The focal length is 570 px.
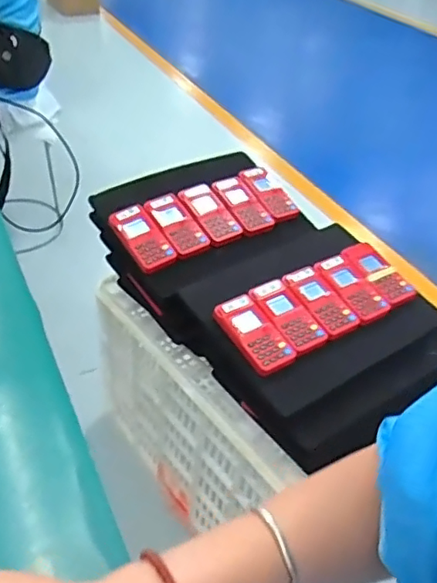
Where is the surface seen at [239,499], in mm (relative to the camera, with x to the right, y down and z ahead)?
(35, 348, 927)

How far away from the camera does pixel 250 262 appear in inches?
37.91

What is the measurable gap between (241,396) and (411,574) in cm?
60.1

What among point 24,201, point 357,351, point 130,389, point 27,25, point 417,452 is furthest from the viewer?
point 24,201

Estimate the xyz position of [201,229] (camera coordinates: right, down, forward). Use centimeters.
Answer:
(-2.9, -9.7, 95.2)

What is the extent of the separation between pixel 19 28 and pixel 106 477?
111.2 centimetres

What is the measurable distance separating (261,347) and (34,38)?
113.1 centimetres

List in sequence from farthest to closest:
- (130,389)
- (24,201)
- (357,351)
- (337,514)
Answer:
1. (24,201)
2. (130,389)
3. (357,351)
4. (337,514)

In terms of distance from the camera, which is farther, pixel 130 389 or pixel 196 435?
pixel 130 389

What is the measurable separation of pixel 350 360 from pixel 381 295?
0.13m

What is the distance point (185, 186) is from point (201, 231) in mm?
126

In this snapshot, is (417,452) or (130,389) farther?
(130,389)

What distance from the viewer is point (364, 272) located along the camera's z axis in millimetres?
919

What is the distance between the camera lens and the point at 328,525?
0.31 metres

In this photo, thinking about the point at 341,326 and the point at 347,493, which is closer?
the point at 347,493

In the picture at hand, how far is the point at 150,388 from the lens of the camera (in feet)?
3.48

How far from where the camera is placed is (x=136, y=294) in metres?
1.01

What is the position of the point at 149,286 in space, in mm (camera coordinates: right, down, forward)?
(-112, -5, 922)

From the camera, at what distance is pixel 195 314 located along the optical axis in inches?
33.09

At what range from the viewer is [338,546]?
0.31 m

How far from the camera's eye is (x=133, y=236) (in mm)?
921

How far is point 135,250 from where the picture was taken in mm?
903

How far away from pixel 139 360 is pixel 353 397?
1.381ft
